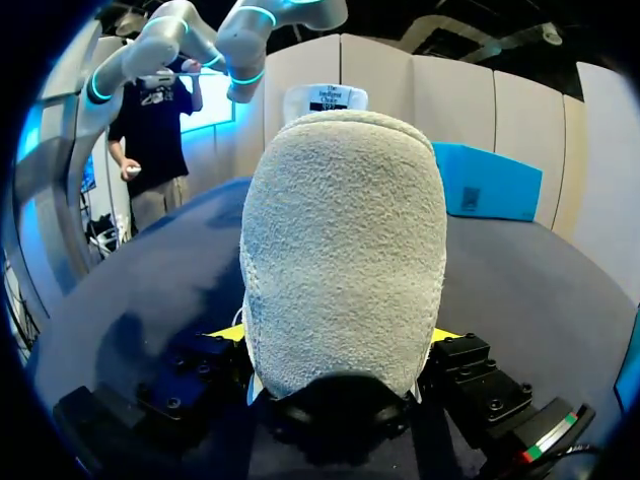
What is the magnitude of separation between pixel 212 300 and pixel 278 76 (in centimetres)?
204.1

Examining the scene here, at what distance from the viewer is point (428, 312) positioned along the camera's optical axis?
5.9cm

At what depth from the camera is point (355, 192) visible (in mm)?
57

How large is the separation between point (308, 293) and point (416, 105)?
6.835ft

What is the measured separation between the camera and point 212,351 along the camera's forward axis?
6.6 cm

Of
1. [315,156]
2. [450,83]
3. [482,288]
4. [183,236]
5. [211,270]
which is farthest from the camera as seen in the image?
[450,83]

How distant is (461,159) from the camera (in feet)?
1.01

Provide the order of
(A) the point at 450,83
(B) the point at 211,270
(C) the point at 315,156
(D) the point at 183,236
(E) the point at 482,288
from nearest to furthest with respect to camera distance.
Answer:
(C) the point at 315,156 → (E) the point at 482,288 → (B) the point at 211,270 → (D) the point at 183,236 → (A) the point at 450,83

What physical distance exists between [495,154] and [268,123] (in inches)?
72.68

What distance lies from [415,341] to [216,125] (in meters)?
2.13

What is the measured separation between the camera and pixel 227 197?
0.53 meters

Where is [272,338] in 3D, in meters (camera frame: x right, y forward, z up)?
(-0.016, 0.062, -0.031)

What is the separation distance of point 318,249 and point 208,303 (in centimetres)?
15.1

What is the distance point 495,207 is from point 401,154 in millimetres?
452

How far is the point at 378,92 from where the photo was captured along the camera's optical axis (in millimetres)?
1387

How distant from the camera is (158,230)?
33.4cm

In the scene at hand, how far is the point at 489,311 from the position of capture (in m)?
0.13

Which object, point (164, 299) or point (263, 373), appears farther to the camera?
point (164, 299)

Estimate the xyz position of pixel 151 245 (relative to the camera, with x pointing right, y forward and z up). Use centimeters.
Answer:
(-28.5, 27.8, -0.5)

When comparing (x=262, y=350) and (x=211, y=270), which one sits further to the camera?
(x=211, y=270)

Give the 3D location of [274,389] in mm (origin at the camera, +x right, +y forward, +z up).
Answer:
(-17, 61, -53)

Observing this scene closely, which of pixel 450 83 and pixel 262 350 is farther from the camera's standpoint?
pixel 450 83

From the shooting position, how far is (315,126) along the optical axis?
60 millimetres
